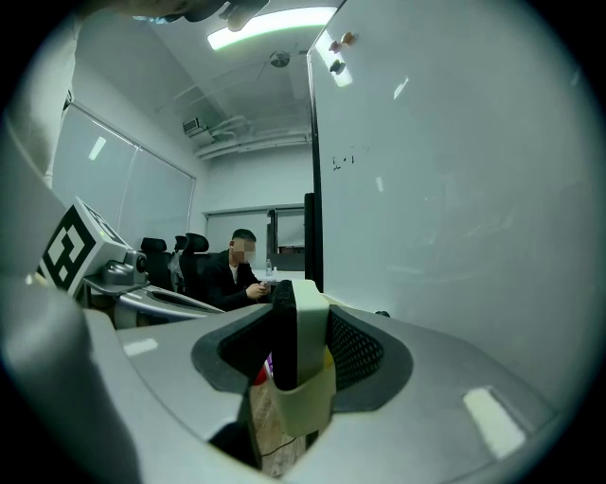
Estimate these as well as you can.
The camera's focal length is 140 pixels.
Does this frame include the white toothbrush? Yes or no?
No.
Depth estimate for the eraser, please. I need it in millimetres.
Approximately 88 millimetres.
